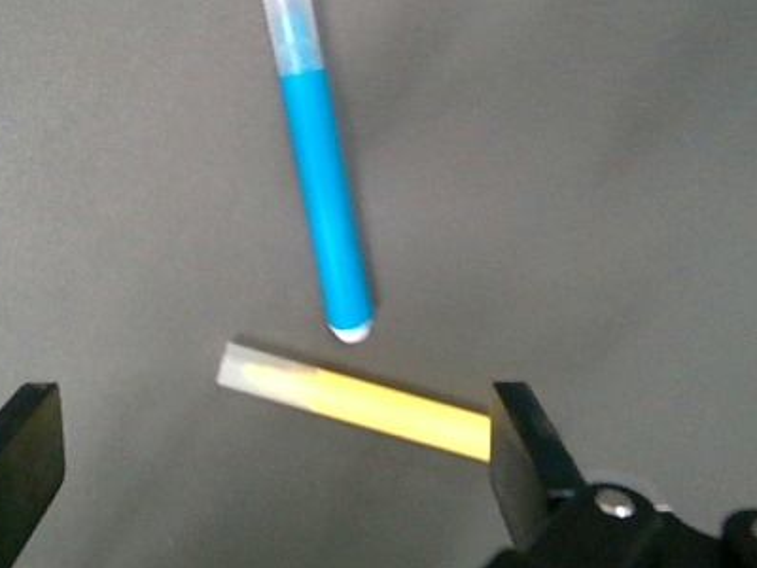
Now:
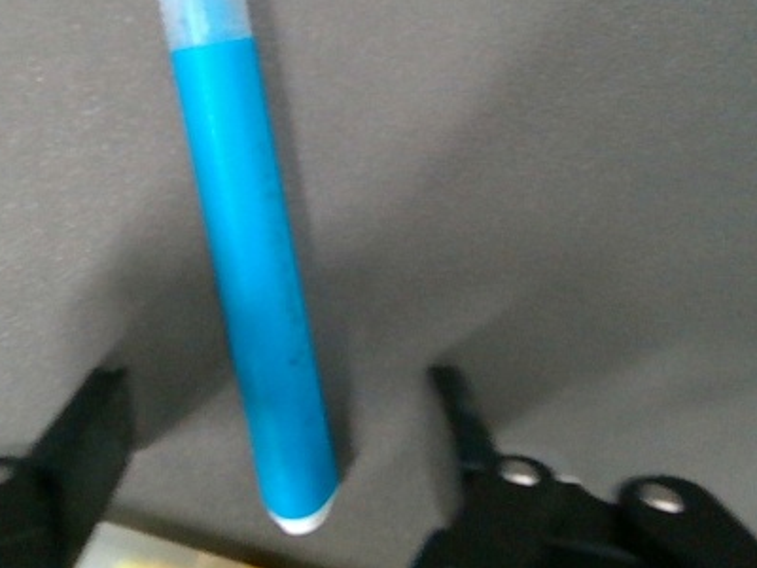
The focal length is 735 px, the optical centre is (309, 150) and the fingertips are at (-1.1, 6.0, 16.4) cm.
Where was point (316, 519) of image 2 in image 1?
[361, 333]
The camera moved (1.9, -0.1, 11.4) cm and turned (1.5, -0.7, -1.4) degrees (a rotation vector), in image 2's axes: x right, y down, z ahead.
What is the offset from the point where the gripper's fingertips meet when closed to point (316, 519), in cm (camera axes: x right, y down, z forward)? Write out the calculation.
Match in image 1: (361, 333)
Lens distortion: small
Corrected for the turn = (361, 333) rotated by (-1.5, 0.7, 1.4) degrees = (366, 355)
Shift in y = 355 - 519 = -164 px
Pixels from centre = 355 - 150 = 205 px
Depth = (focal length · move down - pixels from centre · move ahead) / shift = (735 · (-0.1) - 205 · 11.4) / (-164) = (-73.5 - 2337) / (-164) = -2410.5 / (-164) = 14.7 cm
Right of the camera = (x - centre x) · depth / focal length = (316 - 309) · 14.7 / 735 = 0.1 cm
Down from the camera = (y - centre y) · depth / focal length = (519 - 150) · 14.7 / 735 = 7.4 cm
From the fingertips = (right, down, depth) - fingertips = (0.1, 7.4, 14.7) - (-1.1, 6.0, 16.4) = (1.2, 1.4, -1.7) cm
If I closed now, would that point be between the fingertips? maybe
